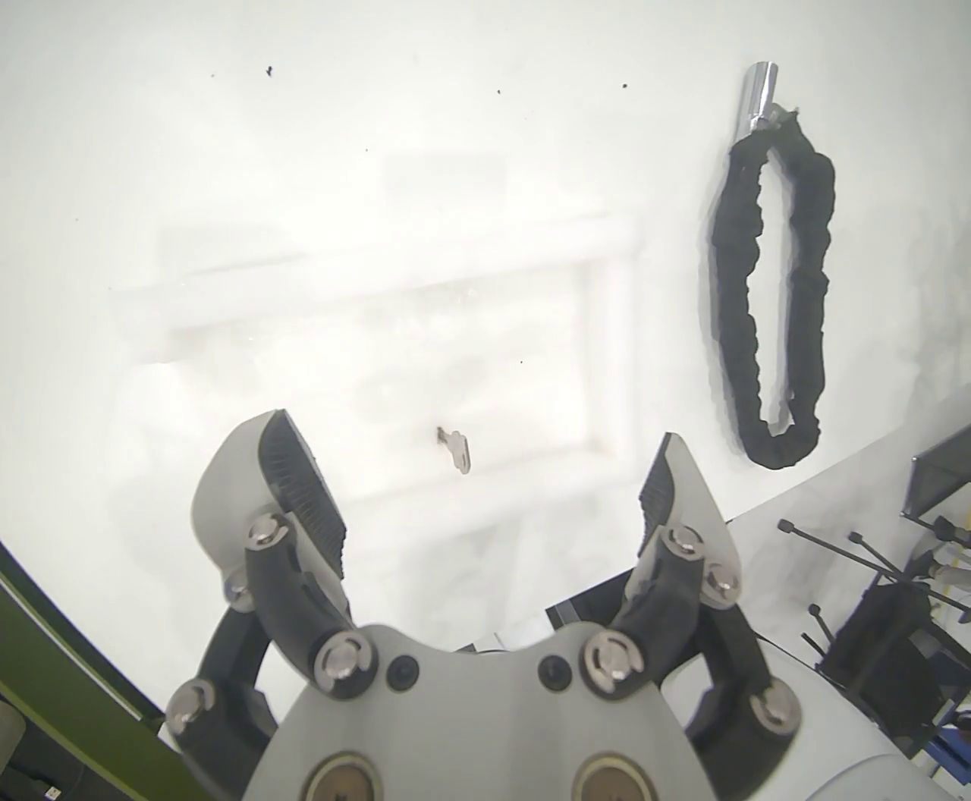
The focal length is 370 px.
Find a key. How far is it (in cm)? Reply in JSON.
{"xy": [455, 447], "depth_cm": 23.2}
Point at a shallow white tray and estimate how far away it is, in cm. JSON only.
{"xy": [611, 302], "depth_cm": 19.9}
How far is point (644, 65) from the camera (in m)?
0.20
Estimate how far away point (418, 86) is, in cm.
18.5
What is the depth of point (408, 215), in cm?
20.2
